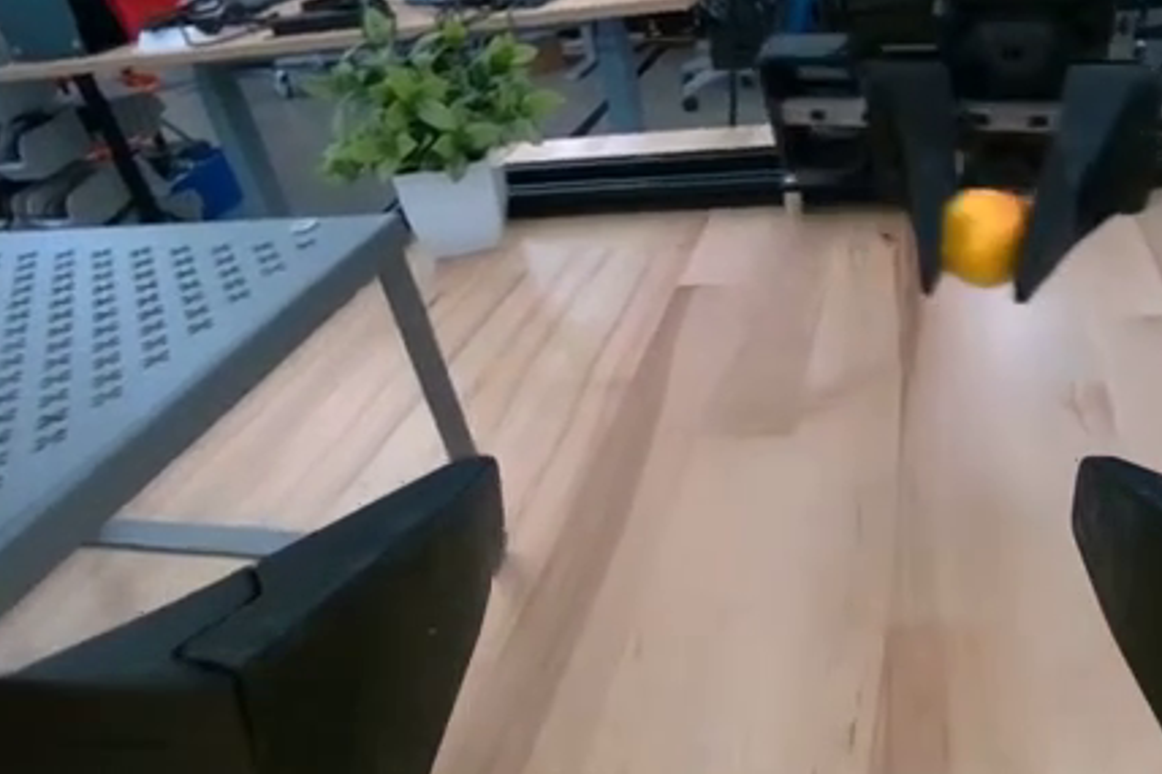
- I need the width of the fruit located at (989, 210). (Unit: centimeters) Round it. Tell me briefly.
- Looks like 2 cm.
